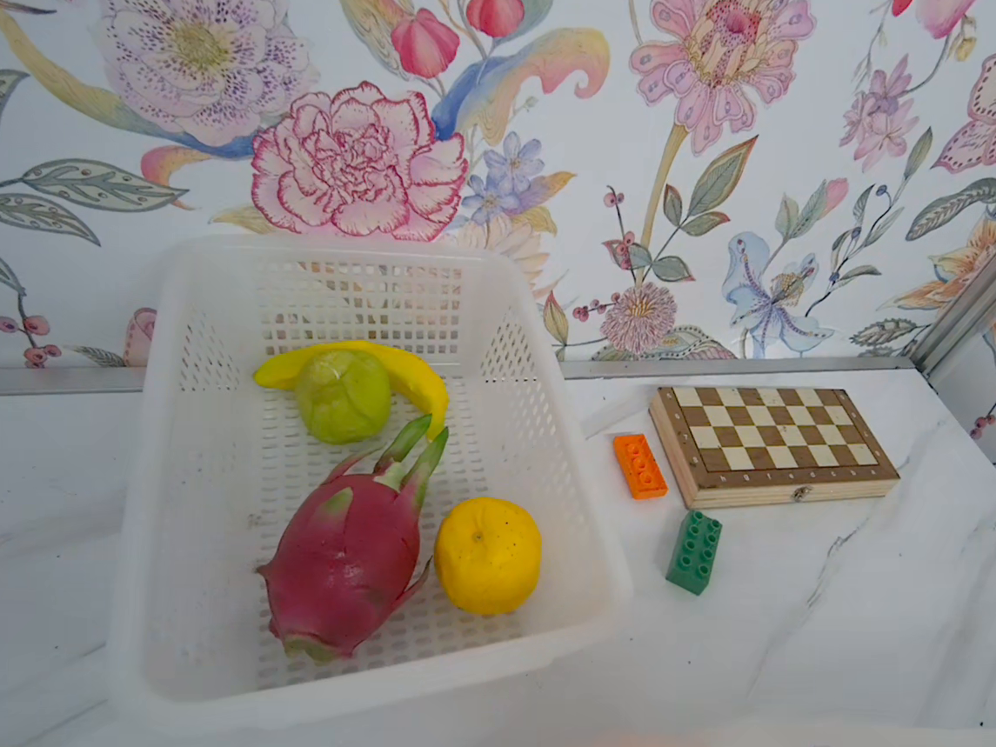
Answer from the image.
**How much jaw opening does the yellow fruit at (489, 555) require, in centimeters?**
6.9 cm

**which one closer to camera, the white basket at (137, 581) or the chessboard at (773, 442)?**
The white basket

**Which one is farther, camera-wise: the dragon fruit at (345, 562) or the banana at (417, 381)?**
The banana

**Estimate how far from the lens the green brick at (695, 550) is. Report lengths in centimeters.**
49.4 cm

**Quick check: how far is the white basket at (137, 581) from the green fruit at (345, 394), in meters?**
0.189 m

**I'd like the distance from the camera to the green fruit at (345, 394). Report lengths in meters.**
0.439 m

